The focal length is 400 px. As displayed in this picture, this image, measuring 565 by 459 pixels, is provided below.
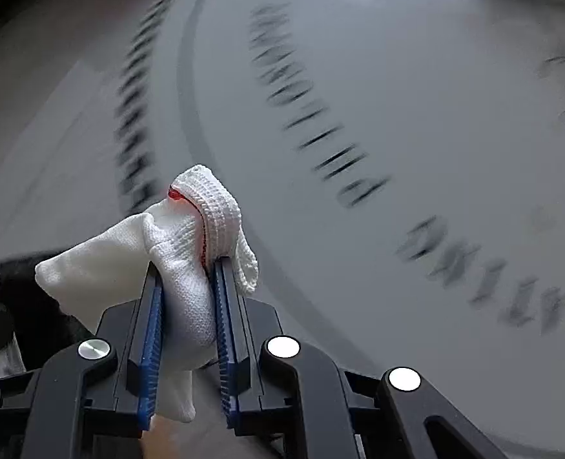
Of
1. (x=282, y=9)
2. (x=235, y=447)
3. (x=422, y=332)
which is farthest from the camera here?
(x=235, y=447)

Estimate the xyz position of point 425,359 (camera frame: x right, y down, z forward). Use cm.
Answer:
(7.0, 6.2, 17.5)

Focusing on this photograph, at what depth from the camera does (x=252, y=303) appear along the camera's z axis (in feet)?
0.330

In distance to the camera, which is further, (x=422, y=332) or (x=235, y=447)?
(x=235, y=447)

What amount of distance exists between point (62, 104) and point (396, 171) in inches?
39.83

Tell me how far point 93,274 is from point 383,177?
0.161 m

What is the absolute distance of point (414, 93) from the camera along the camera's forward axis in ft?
0.807

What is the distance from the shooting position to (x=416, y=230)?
205mm

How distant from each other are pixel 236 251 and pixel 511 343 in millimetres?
149

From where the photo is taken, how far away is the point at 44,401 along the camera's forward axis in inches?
2.28

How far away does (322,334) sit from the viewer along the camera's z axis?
187mm

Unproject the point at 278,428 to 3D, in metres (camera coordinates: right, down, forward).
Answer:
(0.001, 0.041, 0.075)

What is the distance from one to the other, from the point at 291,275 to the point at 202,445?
0.462m

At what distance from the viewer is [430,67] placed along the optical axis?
25.5 centimetres

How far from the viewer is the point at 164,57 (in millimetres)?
296

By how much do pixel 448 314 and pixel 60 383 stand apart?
0.172 meters

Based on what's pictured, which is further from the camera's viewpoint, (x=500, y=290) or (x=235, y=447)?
(x=235, y=447)

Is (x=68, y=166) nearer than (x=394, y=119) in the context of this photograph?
No

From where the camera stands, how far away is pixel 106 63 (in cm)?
98.2

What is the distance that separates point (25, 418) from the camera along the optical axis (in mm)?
57

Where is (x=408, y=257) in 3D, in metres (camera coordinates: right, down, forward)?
(0.065, 0.016, 0.199)

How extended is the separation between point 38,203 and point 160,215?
0.840 metres

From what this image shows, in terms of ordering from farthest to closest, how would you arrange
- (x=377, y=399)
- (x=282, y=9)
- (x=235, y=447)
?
(x=235, y=447)
(x=282, y=9)
(x=377, y=399)
